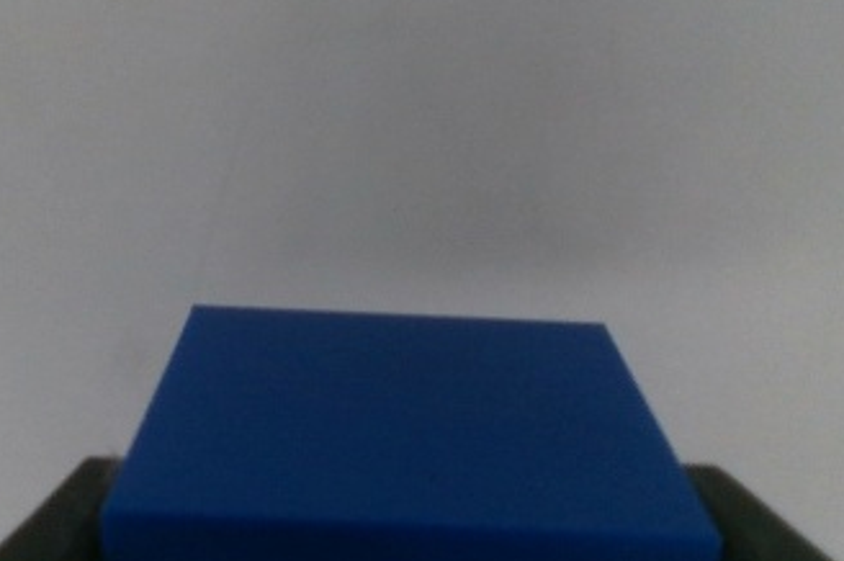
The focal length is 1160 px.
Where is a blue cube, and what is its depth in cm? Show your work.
Pixel: (407, 526)
Endpoints: (106, 504), (698, 504)
Size in pixels = 698 - 106 = 592 px
Real size ≈ 5.3 cm
Depth = focal length · real size / size in pixels = 1160 · 5.3 / 592 = 10.4 cm
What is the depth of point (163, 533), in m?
0.097
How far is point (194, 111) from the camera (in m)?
0.193
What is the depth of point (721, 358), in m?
0.194
